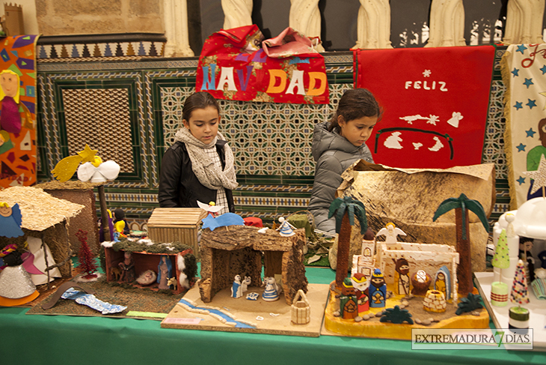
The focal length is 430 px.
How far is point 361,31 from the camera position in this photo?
429 cm

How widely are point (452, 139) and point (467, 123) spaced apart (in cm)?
20

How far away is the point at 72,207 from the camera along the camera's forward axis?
2219 millimetres

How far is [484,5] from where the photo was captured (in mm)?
4160

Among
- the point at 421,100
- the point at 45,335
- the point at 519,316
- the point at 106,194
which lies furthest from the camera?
the point at 106,194

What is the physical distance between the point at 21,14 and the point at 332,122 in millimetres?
3813

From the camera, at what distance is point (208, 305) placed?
6.02 ft

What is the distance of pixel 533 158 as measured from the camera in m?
3.86

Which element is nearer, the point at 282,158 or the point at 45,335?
the point at 45,335

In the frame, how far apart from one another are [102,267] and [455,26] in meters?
3.80

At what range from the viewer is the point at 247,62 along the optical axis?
13.7ft

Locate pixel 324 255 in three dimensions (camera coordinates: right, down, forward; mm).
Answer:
(289, 407, 2379)

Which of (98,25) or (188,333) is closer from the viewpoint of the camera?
(188,333)

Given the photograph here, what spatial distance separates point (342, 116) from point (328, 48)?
6.82ft

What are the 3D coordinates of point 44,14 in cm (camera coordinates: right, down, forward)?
(-240, -176, 450)

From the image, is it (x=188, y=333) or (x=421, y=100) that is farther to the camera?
(x=421, y=100)

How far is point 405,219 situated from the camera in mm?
2039

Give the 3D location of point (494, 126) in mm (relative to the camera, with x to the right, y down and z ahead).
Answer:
(2070, -525, 4008)

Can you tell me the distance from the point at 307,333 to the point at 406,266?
527 mm

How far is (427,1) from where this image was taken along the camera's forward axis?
422 centimetres

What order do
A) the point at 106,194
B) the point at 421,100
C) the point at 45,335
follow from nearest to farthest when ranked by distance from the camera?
1. the point at 45,335
2. the point at 421,100
3. the point at 106,194

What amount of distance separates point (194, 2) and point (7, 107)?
2.24m

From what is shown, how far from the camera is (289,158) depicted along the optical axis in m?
4.42
